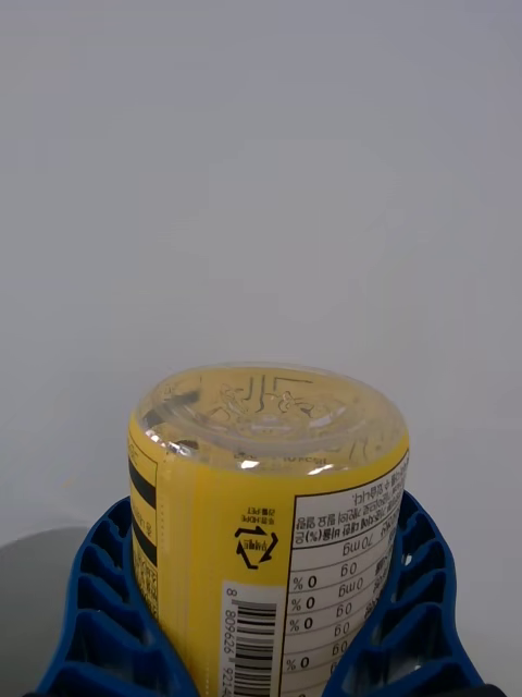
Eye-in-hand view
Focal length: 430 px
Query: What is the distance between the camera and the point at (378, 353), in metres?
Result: Around 0.309 m.
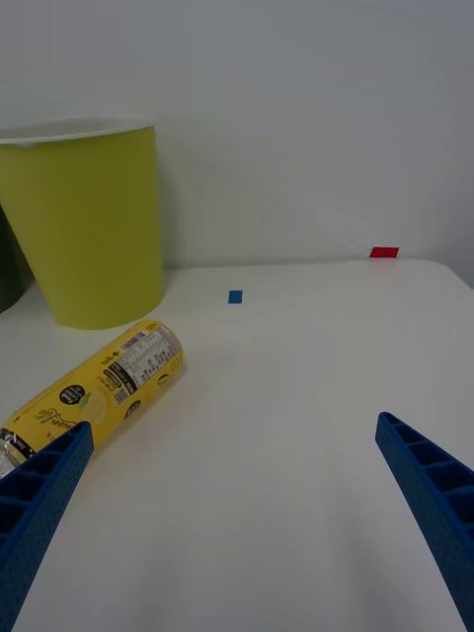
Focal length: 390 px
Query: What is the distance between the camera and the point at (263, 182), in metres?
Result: Around 0.578 m.
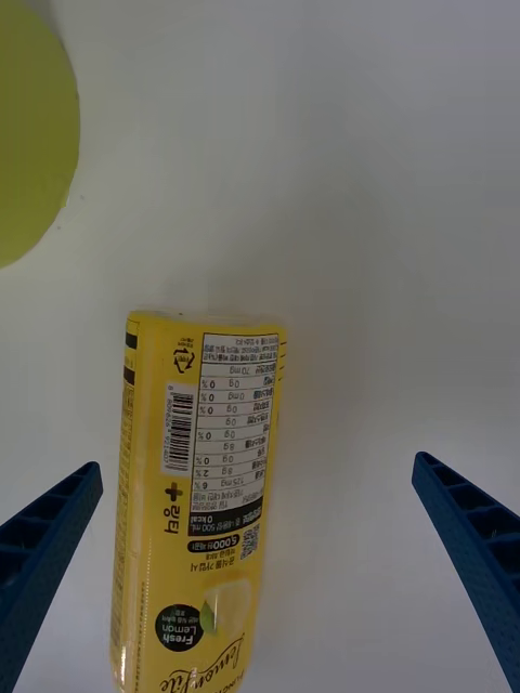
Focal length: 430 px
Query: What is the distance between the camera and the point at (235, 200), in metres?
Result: Around 0.200 m.
